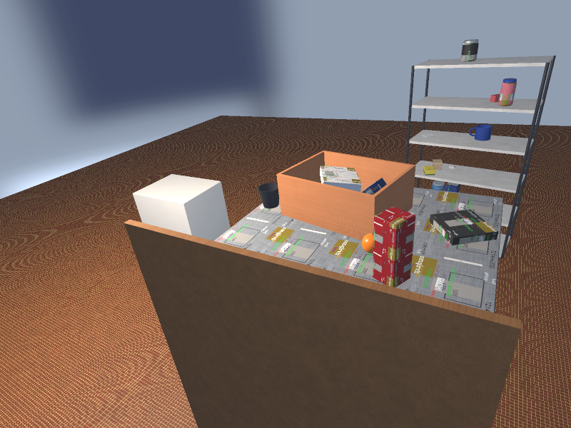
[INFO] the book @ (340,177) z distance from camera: 1.3 metres
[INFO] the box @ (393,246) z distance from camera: 0.9 metres
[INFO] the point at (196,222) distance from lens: 2.5 metres
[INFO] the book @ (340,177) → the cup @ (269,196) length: 0.3 metres
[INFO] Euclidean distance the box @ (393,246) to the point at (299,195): 0.5 metres
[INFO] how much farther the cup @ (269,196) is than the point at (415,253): 0.3 metres
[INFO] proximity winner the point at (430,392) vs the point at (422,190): the point at (430,392)
